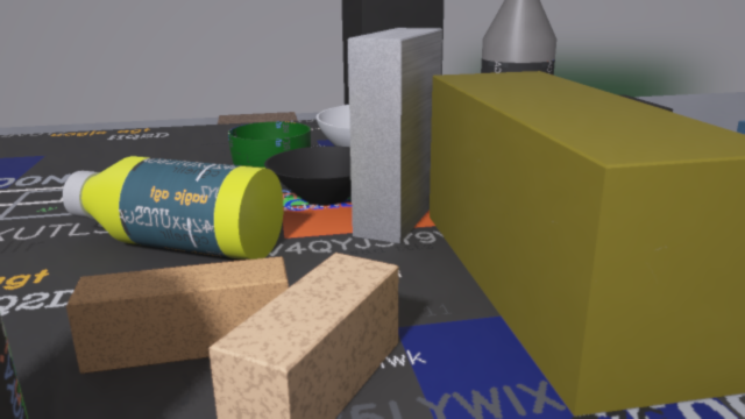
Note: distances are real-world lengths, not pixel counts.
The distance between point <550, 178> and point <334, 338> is 101 millimetres.
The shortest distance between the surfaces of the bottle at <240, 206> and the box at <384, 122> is 43 millimetres.
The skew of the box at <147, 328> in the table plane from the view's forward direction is 78°.
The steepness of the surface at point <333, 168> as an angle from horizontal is 46°.
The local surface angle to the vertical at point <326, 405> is 0°.
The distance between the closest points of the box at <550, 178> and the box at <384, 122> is 4 millimetres.
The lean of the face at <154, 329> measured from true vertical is 0°.
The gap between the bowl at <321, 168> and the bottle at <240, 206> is 37 millimetres.
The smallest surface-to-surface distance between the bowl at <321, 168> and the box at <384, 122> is 5 millimetres.
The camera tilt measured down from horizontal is 20°.
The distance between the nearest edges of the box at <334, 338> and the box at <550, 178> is 54 millimetres.
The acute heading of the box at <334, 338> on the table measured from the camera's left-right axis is 63°.
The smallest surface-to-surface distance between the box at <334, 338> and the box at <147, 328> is 11 millimetres.
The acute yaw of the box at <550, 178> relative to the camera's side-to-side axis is 80°.
